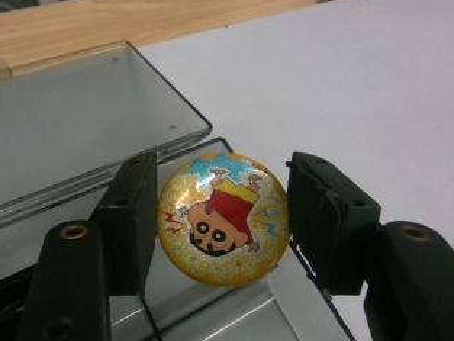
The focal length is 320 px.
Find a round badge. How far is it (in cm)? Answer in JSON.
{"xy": [222, 205], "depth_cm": 8.9}
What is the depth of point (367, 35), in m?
0.27
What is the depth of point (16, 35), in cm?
25.4
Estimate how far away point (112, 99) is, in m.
0.21
